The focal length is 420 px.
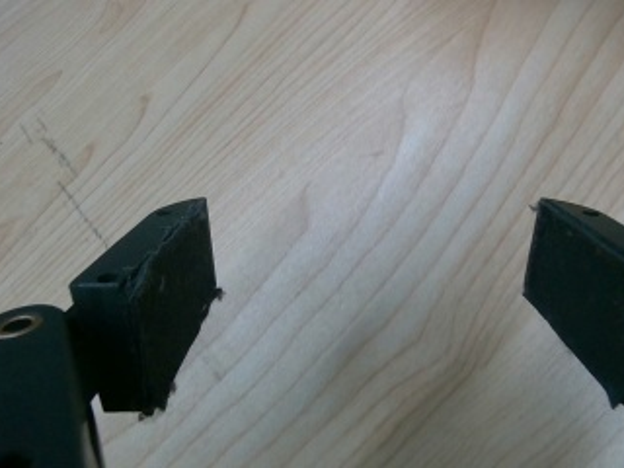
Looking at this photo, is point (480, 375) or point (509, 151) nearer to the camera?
point (480, 375)

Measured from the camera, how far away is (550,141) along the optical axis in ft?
0.463

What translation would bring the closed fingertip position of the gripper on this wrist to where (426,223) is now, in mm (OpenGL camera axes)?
(22, 6, -33)

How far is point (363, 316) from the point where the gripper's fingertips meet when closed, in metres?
0.037

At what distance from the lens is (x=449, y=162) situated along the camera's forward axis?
149 millimetres

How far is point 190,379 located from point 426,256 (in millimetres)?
90

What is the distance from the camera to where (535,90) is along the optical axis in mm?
149

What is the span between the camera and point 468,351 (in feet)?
0.411

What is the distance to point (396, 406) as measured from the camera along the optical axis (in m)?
0.126

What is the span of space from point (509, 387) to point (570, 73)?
114mm

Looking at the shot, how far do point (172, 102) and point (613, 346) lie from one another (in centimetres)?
18.9

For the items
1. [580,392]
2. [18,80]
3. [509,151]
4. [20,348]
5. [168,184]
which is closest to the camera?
[20,348]

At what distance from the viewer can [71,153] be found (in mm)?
202

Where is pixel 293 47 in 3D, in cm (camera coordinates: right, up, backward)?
(-0.8, 8.3, -18.9)

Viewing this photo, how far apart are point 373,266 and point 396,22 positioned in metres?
0.108

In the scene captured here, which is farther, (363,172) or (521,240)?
(363,172)

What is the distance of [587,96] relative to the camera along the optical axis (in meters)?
0.143

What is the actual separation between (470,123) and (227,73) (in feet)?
0.361

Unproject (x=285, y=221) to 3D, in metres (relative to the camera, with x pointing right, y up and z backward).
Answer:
(-0.009, 0.005, -0.159)

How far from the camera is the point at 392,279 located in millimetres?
140

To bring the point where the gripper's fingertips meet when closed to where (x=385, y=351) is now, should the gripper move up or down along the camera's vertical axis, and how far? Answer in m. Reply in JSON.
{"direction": "down", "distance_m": 0.035}

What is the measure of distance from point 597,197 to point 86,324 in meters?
0.145

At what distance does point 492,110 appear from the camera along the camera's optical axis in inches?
5.96

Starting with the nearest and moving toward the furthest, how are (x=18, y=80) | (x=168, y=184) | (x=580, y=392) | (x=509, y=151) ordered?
1. (x=580, y=392)
2. (x=509, y=151)
3. (x=168, y=184)
4. (x=18, y=80)

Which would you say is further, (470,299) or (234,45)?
(234,45)

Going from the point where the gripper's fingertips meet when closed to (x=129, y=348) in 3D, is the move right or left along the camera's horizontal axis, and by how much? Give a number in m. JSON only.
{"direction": "left", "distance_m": 0.048}

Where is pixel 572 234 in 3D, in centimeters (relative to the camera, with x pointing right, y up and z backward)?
(5.3, 0.0, -8.3)
